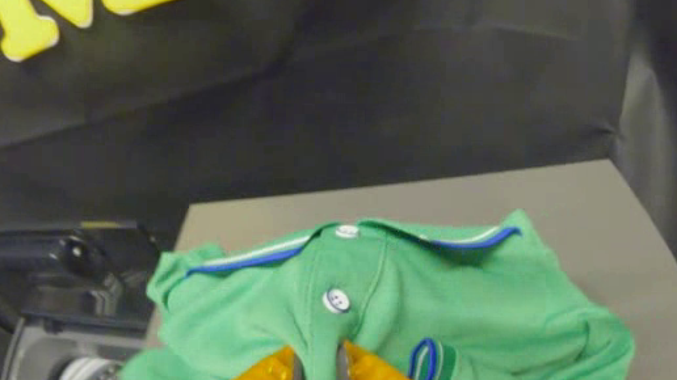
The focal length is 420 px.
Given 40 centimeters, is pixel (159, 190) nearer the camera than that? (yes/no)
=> No
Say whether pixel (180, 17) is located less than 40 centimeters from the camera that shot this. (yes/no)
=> No
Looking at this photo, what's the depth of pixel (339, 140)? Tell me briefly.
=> Close to 70.0 centimeters.
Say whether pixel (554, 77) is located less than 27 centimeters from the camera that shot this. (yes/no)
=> No
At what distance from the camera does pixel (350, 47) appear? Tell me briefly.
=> 58.5 centimeters from the camera.
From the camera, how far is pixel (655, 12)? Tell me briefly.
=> About 43.5 centimeters.
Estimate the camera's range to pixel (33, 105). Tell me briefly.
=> About 59.0 centimeters.
